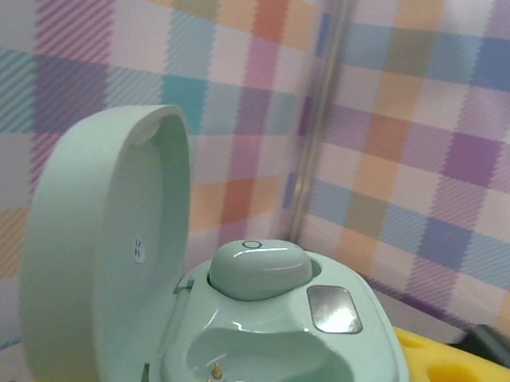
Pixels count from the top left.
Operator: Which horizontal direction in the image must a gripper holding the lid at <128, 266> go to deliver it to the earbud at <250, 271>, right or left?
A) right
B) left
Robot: A
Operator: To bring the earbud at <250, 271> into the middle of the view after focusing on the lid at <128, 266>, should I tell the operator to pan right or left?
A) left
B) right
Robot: B
